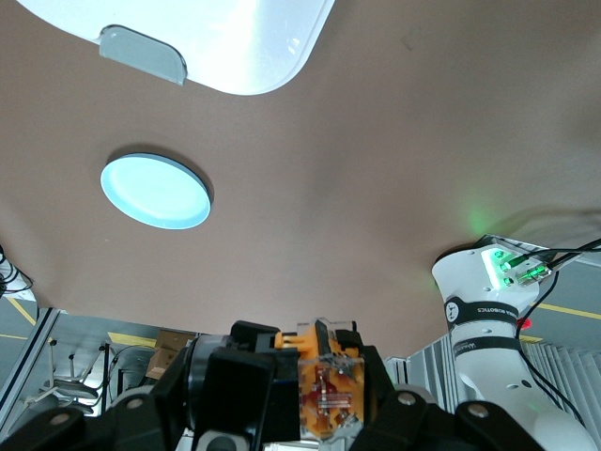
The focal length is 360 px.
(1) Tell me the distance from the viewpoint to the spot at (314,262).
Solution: 80.8 centimeters.
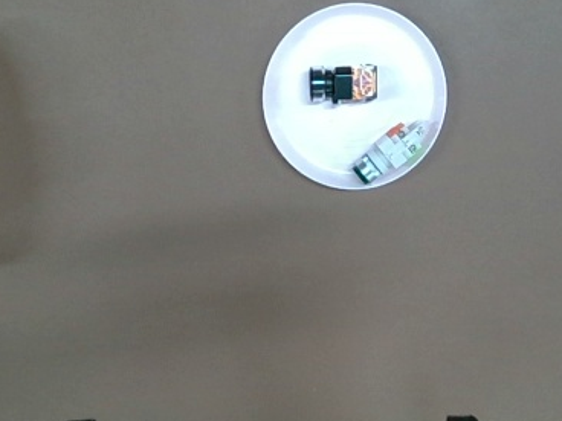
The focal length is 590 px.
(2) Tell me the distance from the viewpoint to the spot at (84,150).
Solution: 63.8 centimeters.
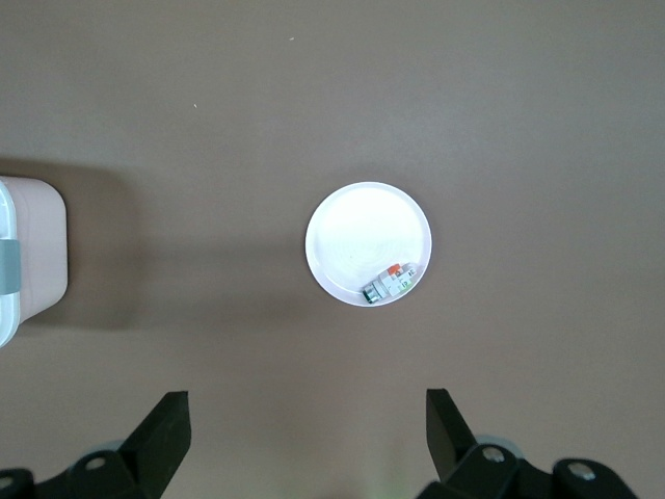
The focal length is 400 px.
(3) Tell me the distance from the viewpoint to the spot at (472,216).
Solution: 59.7 centimeters.
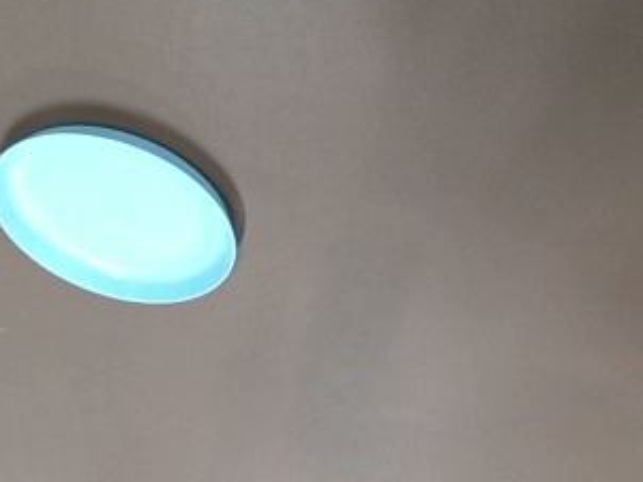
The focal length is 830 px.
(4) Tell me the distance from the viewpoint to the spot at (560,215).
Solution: 60.3 centimeters.
